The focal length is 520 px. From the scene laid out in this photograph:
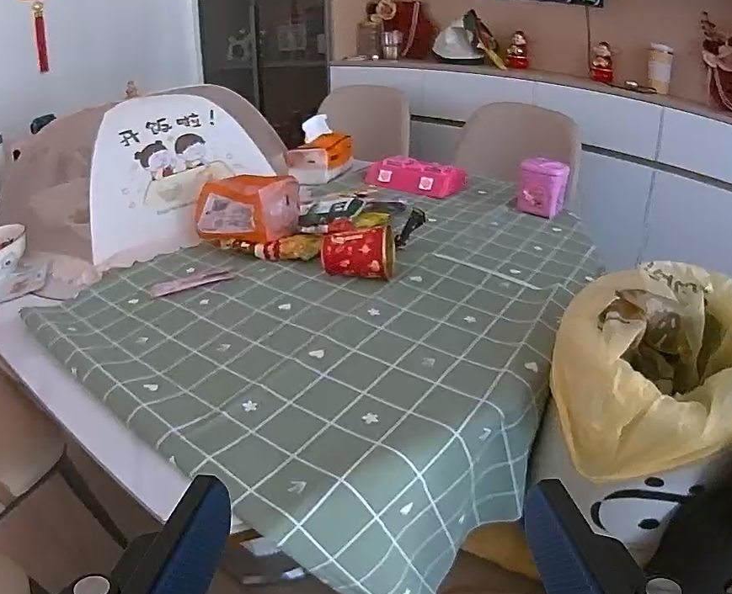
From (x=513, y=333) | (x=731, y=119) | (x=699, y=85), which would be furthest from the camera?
(x=699, y=85)

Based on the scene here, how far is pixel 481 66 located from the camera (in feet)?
5.45

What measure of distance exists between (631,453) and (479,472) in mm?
155

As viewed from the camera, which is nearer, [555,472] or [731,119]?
[555,472]

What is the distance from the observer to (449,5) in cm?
181.2

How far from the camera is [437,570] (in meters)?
0.49

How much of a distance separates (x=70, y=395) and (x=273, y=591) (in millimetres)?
813

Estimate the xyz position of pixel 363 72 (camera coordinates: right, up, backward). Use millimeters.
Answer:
(-12, 864, -1858)

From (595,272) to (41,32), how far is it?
2.24 m

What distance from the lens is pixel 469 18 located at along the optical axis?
1.61 meters

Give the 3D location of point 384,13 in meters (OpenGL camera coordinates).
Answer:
(0.071, 1.184, -1.919)

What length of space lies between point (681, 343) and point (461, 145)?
113.9 cm

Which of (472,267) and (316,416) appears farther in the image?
(472,267)

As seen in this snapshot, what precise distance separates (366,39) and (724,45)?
4.504 ft

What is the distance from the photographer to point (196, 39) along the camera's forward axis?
7.534 ft

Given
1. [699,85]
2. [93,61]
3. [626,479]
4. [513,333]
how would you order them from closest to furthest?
[626,479]
[513,333]
[699,85]
[93,61]

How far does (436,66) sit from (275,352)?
4.915ft

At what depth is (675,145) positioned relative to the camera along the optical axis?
129.9 centimetres

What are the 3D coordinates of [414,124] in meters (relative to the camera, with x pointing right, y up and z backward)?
(0.173, 0.637, -1.822)

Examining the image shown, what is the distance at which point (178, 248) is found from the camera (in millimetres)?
781

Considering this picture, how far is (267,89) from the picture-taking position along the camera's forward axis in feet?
7.20

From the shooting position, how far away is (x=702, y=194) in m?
1.30
